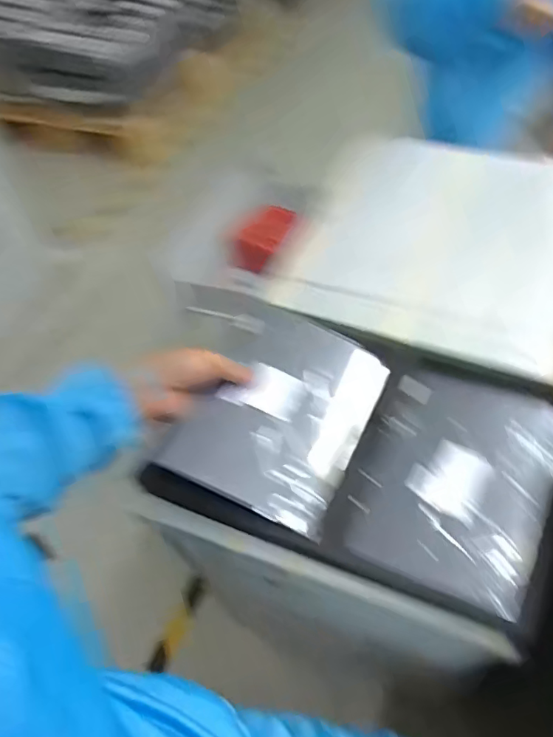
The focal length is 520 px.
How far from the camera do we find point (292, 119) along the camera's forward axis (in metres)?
1.555

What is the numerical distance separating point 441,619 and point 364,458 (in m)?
0.179

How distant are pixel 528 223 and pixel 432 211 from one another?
172 millimetres

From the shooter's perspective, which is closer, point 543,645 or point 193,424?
point 543,645

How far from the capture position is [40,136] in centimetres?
210.3

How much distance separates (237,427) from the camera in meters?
0.562

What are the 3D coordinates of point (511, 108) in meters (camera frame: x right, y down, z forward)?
(0.470, -0.497, 1.079)

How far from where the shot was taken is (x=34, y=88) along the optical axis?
1.903 m

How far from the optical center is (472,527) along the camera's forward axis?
1.597ft

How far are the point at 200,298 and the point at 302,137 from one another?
0.765 meters

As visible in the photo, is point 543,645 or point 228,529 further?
point 228,529

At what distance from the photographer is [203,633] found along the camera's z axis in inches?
42.43

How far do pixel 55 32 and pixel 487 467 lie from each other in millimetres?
1943

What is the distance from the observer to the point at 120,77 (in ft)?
6.190

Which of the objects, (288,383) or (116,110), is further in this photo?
(116,110)

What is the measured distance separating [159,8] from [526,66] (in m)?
1.387

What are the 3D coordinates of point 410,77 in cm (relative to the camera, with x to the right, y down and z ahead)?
(33.9, -68.9, 138.2)

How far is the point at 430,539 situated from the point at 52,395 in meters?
0.374

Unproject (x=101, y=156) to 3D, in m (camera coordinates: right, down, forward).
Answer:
(-0.610, -0.733, 2.142)

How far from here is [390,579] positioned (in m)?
0.464

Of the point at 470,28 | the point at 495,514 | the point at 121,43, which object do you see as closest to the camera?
the point at 495,514

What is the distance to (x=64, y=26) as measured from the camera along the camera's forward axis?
73.75 inches

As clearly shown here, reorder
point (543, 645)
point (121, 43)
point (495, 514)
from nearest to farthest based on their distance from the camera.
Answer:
point (543, 645) < point (495, 514) < point (121, 43)
